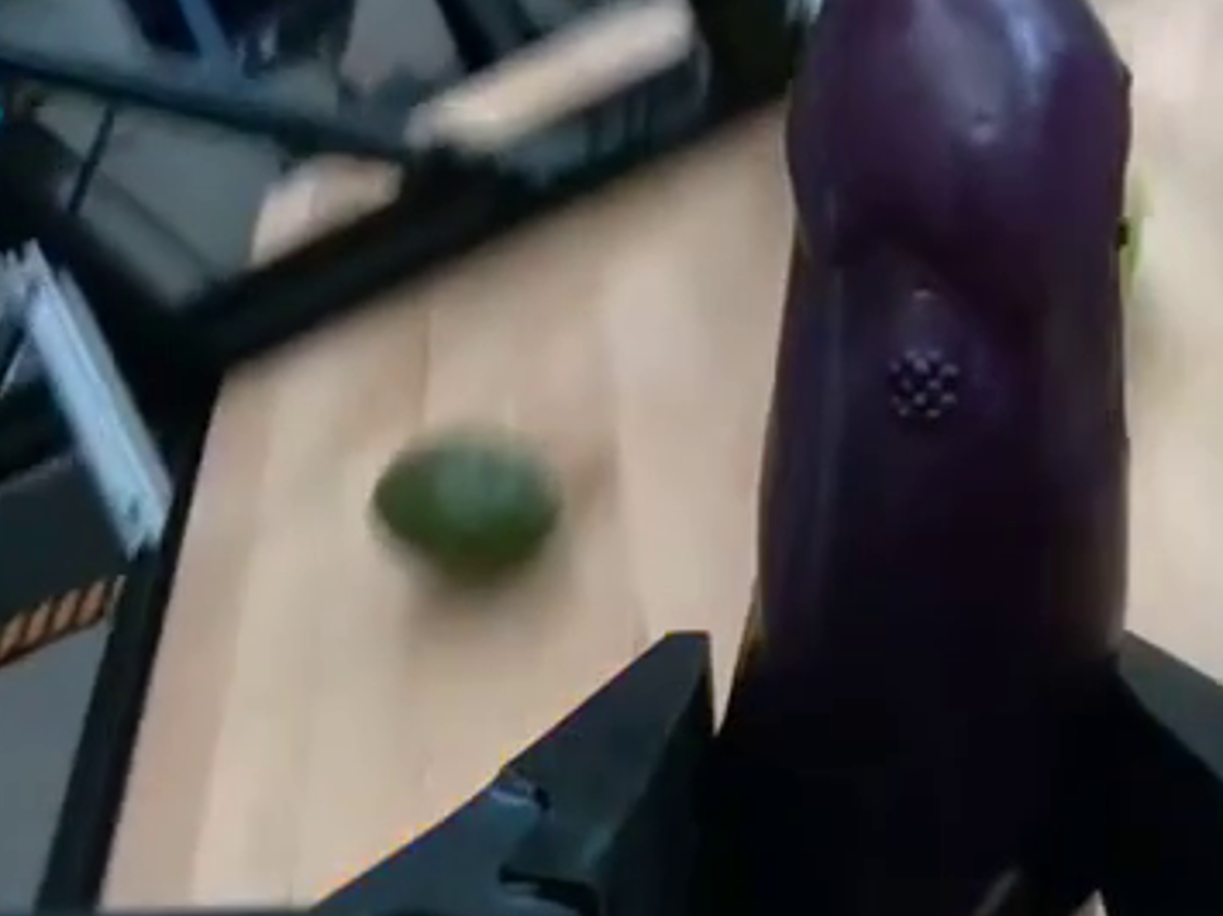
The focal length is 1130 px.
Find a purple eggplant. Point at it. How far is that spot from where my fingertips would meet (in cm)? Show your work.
Where the fingertips would meet: at (882, 695), depth ~ 10.9 cm
Purple eggplant: at (893, 879), depth ~ 8.6 cm
Ahead = object depth - fingertip depth = 8.6 - 10.9 = -2.3 cm
Right of the fingertips ~ -0.1 cm
Down from the fingertips ~ 1.0 cm
Distance = sqrt(ahead**2 + right**2 + down**2) = sqrt((-2.3)**2 + (-0.1)**2 + 1.0**2) = 2.5 cm
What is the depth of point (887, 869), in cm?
8.5
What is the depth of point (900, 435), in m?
0.08
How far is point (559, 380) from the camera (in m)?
0.49
